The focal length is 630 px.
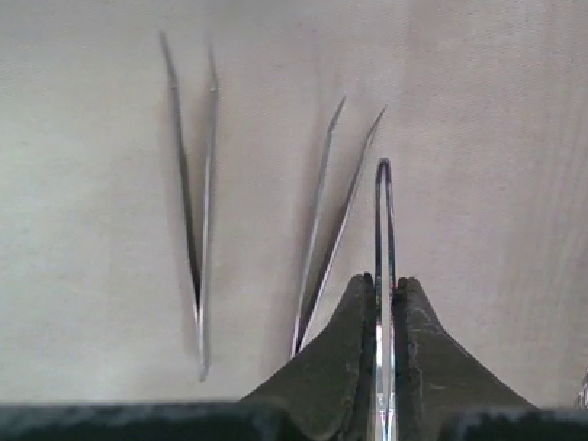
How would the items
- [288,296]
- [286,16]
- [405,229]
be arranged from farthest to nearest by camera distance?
[288,296] > [405,229] > [286,16]

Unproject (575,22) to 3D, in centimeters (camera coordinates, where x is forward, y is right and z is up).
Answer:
(14.9, 7.1, 5.1)

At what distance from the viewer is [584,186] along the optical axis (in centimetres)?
16.9

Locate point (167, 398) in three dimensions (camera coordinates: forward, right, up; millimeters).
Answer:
(238, -45, -65)

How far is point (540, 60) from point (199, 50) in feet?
0.298

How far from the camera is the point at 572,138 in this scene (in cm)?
16.3

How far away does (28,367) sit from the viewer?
24.2 cm

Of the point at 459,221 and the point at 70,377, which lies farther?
the point at 70,377

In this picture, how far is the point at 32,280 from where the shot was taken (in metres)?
0.223

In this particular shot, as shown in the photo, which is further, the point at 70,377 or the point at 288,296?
the point at 70,377

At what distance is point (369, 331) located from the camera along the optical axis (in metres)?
0.106

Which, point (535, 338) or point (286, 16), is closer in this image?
point (286, 16)

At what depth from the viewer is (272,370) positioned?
0.732 ft

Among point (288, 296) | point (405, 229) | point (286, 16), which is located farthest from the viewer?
point (288, 296)

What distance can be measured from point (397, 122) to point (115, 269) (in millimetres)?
105

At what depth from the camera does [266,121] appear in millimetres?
179

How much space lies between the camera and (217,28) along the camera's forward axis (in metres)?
0.169

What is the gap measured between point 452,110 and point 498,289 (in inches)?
2.40

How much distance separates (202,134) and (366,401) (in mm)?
122

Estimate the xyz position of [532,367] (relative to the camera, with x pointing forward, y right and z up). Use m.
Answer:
(0.202, 0.081, -0.050)

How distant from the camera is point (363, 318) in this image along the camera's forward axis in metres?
0.112

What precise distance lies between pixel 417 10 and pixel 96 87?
91 millimetres

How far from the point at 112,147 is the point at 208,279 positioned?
0.166ft
